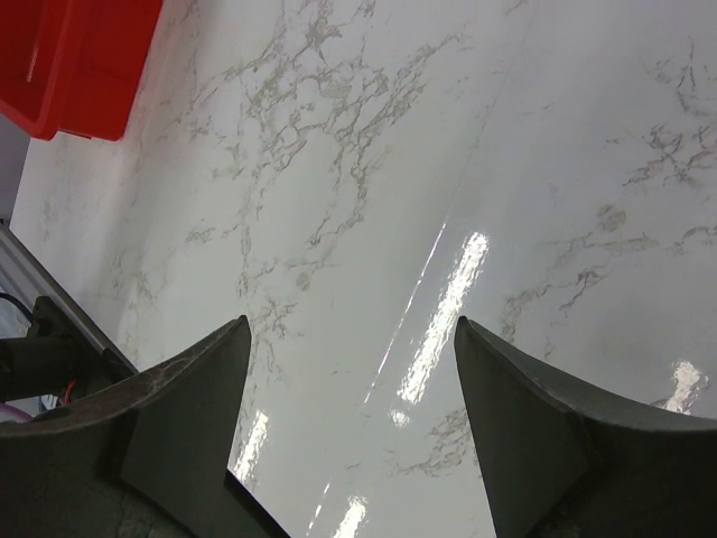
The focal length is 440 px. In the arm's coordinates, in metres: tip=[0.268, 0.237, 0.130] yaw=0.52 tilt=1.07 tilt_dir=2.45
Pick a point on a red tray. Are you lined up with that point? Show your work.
Red tray: pixel (73, 55)
Going straight down, the gripper lands at: (465, 323)
Error right in the image ≈ -0.313 m
Error up in the image ≈ 0.229 m
Image right, in the arm's axes = (cos(yaw), sin(yaw)) = (cos(0.52), sin(0.52)) = (0.868, 0.497)
Image up, in the arm's axes = (-sin(yaw), cos(yaw)) = (-0.497, 0.868)
Move = error right · image right + error up · image up = -0.313 · (0.868, 0.497) + 0.229 · (-0.497, 0.868) = (-0.385, 0.043) m
New position = tip + move = (0.268, 0.237) + (-0.385, 0.043) = (-0.117, 0.280) m
Distance to move = √((-0.385)² + 0.043²) = 0.387 m
Lined up (within 0.02 m)? 0.387 ≥ 0.02, so no
